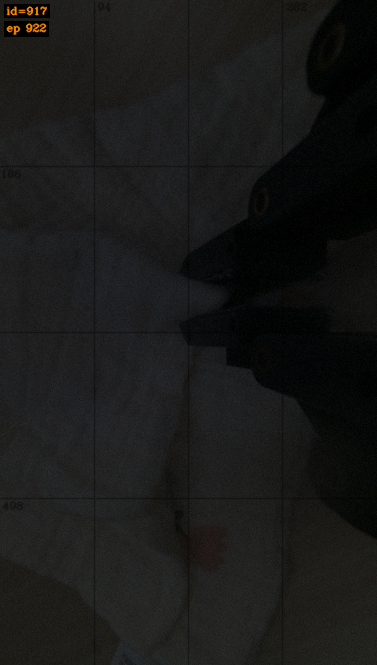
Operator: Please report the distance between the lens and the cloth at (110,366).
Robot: 11.5 cm
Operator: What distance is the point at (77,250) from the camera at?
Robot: 11.2 cm
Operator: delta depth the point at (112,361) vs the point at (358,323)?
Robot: 3.4 cm
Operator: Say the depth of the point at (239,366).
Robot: 8.1 cm
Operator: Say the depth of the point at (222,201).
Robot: 9.4 cm
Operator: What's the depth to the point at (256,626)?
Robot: 8.9 cm
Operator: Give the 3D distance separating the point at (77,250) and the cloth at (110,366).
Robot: 4.0 cm
